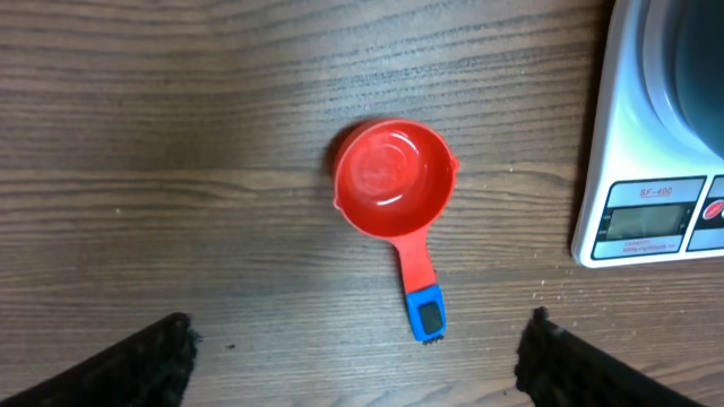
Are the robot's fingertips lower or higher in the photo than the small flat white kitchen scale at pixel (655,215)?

Lower.

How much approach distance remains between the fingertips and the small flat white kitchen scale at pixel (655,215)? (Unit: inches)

5.4 inches.

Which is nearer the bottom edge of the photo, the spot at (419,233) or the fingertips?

The fingertips.

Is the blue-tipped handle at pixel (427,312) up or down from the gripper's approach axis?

Down.

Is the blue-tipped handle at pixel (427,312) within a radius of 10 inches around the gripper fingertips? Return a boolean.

True

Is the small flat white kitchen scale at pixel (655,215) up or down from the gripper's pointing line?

Down.

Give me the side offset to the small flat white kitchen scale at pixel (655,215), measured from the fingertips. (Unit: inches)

7.4 inches to the right.

